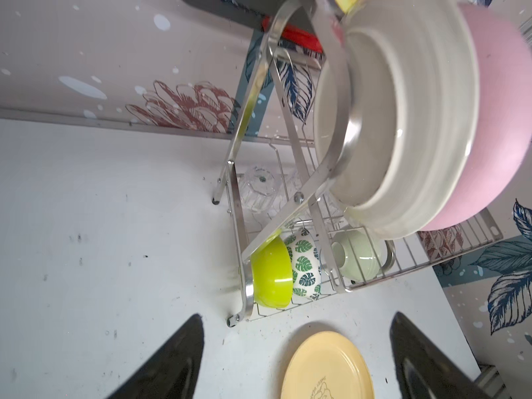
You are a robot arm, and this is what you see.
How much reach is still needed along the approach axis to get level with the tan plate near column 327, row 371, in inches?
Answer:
around 7.2 in
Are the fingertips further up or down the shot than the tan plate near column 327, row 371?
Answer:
up
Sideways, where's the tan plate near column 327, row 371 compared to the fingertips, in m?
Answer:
right by 0.063 m
